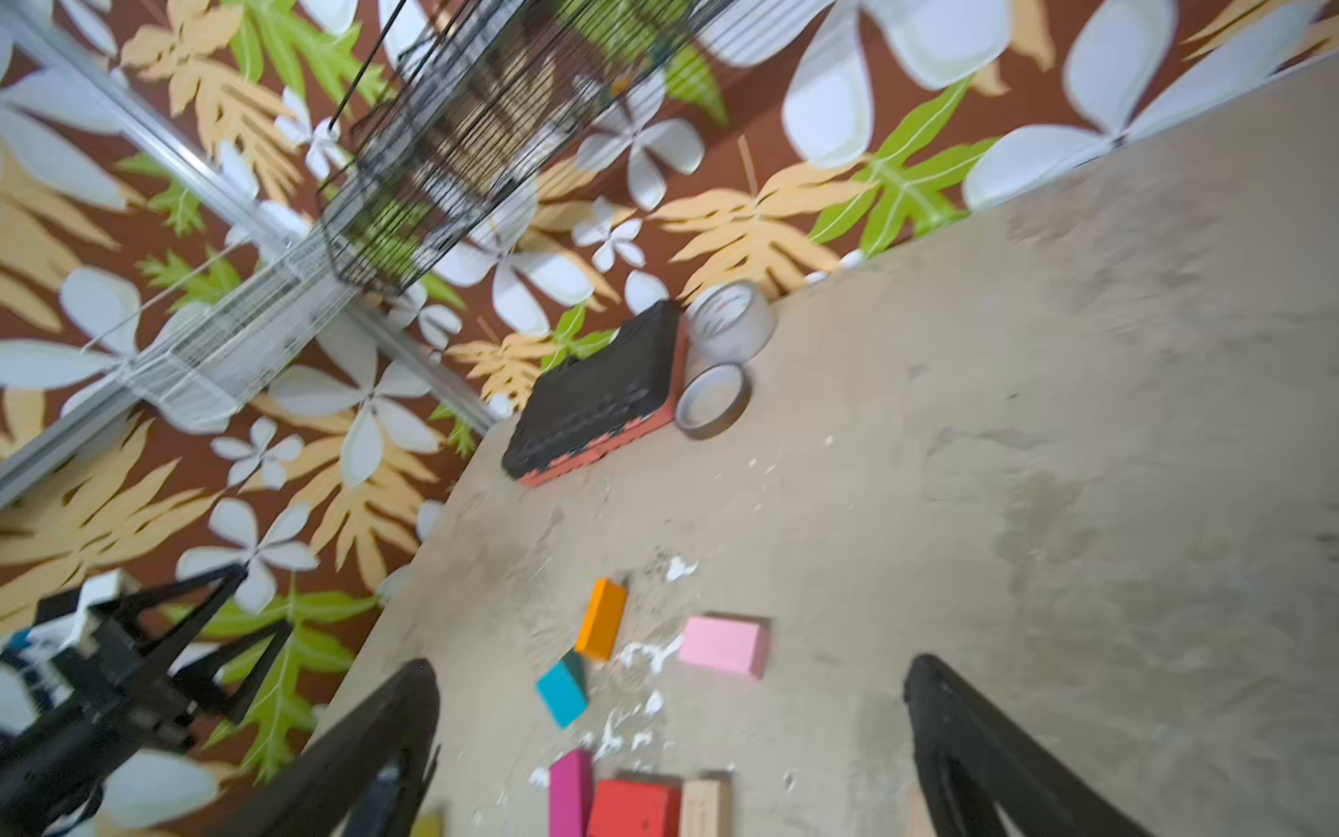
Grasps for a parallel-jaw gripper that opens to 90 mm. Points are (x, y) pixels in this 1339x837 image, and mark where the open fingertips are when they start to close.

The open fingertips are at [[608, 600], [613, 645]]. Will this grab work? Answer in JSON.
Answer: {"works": false, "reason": "finger_hits_object"}

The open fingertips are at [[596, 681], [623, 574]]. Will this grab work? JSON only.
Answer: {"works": true}

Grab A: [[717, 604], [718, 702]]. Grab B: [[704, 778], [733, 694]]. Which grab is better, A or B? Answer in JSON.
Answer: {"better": "A", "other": "misses"}

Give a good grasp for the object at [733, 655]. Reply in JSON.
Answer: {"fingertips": [[716, 691], [734, 612]]}

